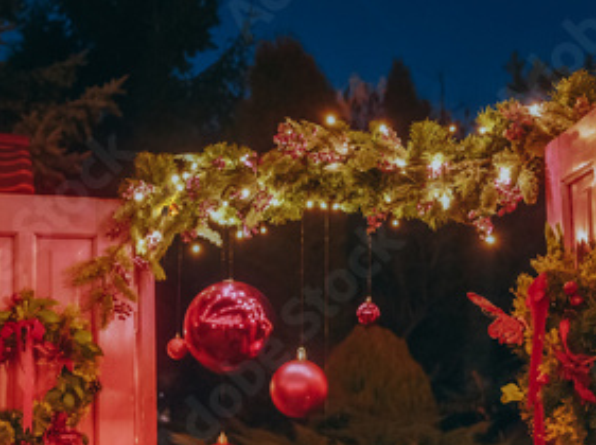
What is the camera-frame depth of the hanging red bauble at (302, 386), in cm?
412.1
